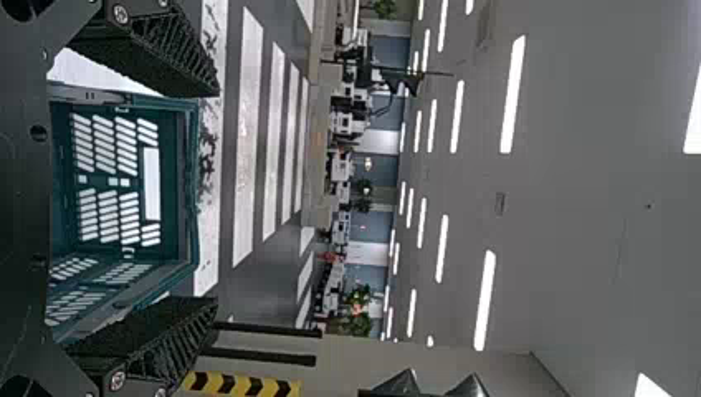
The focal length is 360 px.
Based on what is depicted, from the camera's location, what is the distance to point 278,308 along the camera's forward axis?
5.382 meters

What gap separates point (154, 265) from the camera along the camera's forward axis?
424 millimetres

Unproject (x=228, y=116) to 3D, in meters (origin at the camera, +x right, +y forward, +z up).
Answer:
(-0.968, 2.845, 0.638)

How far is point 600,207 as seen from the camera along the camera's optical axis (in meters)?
2.378

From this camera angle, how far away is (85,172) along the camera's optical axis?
42.5cm

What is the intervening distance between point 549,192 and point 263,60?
9.676ft

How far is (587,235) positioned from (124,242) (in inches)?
111.52

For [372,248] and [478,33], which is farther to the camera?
[372,248]

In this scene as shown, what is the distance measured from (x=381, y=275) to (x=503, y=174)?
33.055 ft

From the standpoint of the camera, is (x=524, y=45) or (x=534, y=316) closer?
(x=534, y=316)

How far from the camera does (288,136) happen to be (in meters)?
5.018

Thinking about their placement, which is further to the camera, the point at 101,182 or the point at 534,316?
the point at 534,316

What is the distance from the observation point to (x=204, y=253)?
2604 mm

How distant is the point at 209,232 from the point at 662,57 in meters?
3.054

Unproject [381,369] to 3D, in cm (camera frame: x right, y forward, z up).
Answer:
(23.0, 270.6, -131.2)

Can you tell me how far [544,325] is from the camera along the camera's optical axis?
9.604ft

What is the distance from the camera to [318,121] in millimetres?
7188

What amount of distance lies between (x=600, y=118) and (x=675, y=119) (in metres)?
0.628

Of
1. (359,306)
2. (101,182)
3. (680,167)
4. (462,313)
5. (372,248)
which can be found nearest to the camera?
(101,182)

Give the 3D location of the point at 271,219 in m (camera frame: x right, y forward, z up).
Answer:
(-0.988, 4.504, -0.281)

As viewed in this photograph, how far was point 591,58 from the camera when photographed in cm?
264.2

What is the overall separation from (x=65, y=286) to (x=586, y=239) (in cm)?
290.4

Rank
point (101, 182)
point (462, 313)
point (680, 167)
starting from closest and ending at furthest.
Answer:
1. point (101, 182)
2. point (680, 167)
3. point (462, 313)
